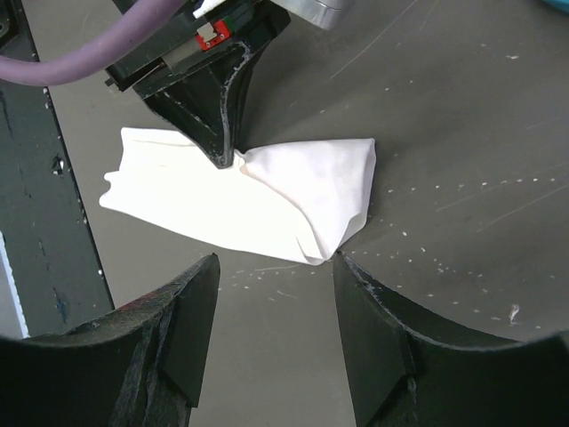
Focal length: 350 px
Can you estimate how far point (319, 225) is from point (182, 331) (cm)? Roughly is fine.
approximately 17 centimeters
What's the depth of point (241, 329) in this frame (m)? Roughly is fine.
approximately 0.28 meters
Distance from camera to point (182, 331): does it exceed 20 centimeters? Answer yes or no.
no
